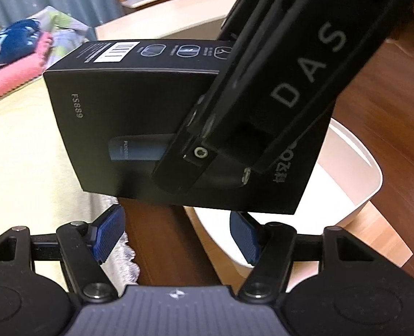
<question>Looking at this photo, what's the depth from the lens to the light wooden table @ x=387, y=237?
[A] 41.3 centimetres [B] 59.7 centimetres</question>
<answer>A</answer>
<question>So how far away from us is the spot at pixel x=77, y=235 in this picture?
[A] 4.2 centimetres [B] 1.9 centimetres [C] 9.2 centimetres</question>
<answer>C</answer>
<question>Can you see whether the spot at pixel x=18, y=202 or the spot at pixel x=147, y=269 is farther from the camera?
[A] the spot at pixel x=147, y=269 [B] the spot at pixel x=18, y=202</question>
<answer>A</answer>
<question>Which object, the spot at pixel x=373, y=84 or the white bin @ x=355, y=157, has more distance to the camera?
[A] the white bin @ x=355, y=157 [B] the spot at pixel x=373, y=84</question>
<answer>B</answer>
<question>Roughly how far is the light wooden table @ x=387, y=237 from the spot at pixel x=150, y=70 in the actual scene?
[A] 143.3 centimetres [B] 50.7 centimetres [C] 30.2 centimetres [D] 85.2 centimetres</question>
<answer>B</answer>
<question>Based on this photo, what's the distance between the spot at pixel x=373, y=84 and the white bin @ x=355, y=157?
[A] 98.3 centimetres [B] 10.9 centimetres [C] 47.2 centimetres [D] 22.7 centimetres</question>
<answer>A</answer>
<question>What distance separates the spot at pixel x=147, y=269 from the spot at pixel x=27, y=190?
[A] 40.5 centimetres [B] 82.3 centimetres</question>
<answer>A</answer>
